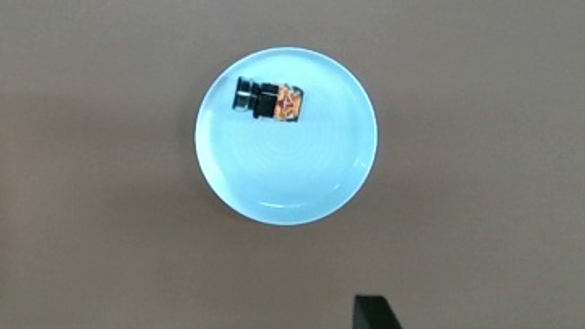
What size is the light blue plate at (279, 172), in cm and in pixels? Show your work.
Actual size ~ 18.3 cm
Edge pixels: (223, 198), (349, 72)
Apparent size = sqrt((349 - 223)**2 + (198 - 72)**2) = 178 px
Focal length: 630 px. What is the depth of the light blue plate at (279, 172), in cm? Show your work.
Distance = focal length * actual size / apparent size = 630 * 18.3 / 178 = 64.8 cm
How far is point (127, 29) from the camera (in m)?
0.650
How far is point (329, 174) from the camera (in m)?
0.658
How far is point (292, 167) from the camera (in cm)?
65.7
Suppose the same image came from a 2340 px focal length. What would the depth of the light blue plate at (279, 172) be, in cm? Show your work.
Distance = focal length * actual size / apparent size = 2340 * 18.3 / 178 = 240.6 cm
